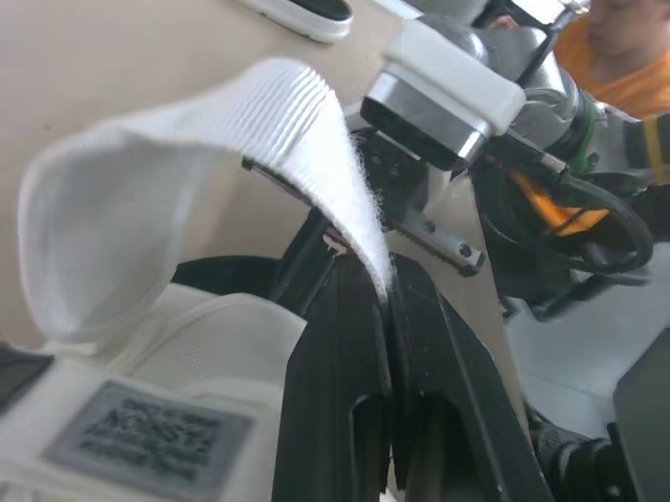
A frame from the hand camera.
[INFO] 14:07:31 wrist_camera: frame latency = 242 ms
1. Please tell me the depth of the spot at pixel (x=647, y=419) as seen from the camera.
~10.7 inches
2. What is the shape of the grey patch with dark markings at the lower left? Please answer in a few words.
Roughly rectangular.
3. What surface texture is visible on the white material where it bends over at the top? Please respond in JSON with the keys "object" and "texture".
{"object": "white material", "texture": "ribbed"}
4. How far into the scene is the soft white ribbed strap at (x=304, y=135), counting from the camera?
~2.6 inches
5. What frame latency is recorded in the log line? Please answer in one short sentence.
The recorded frame latency is 242 ms.
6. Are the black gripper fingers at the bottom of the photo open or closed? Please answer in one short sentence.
The gripper fingers are closed.
